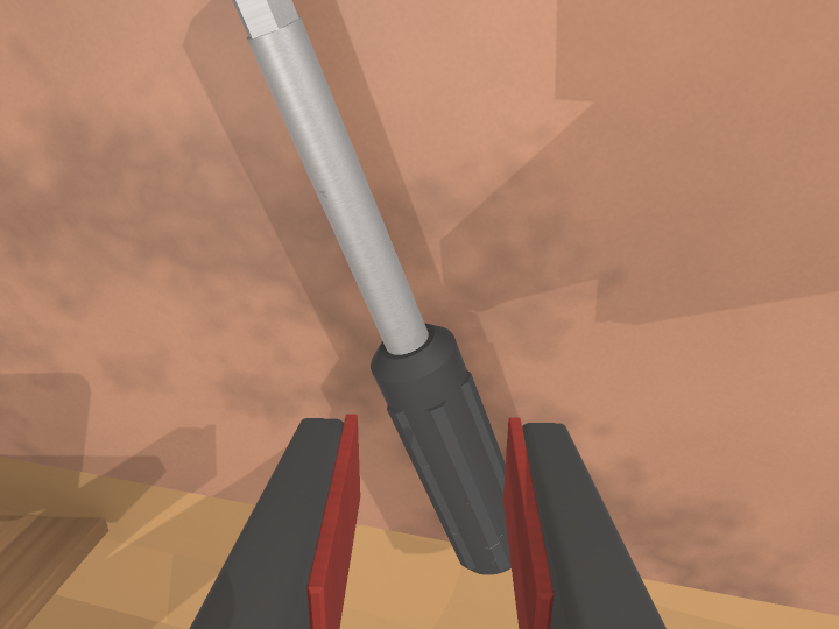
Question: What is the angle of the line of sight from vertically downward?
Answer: approx. 36 degrees

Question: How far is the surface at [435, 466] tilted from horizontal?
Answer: approx. 10 degrees

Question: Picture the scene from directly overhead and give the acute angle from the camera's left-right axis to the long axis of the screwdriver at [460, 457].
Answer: approx. 71 degrees

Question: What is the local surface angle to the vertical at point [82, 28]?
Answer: approx. 90 degrees

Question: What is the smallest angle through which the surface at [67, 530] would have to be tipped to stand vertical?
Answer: approx. 13 degrees

